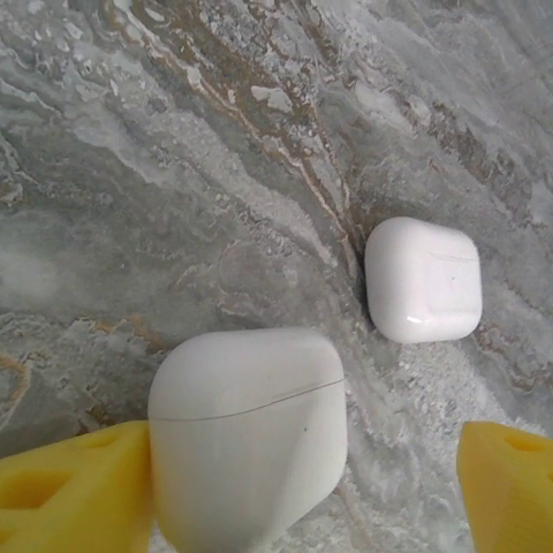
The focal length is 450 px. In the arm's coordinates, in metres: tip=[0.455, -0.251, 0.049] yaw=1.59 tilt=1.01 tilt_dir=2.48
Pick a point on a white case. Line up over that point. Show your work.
White case: at (245, 432)
Where the gripper would land: (275, 441)
Gap right in the picture ≈ -0.008 m
Gap up in the picture ≈ 0.002 m
Picture right, in the arm's axes = (cos(yaw), sin(yaw)) = (cos(1.59), sin(1.59)) = (-0.019, 1.000)
Picture up, in the arm's axes = (-sin(yaw), cos(yaw)) = (-1.000, -0.019)
Move = gap right · picture right + gap up · picture up = -0.008 · (-0.019, 1.000) + 0.002 · (-1.000, -0.019) = (-0.002, -0.008) m
Goal = tip + move = (0.455, -0.251) + (-0.002, -0.008) = (0.453, -0.259) m
Length of the move = √((-0.002)² + (-0.008)²) = 0.008 m
Already lined up (within 0.02 m)? 0.008 < 0.02, so yes
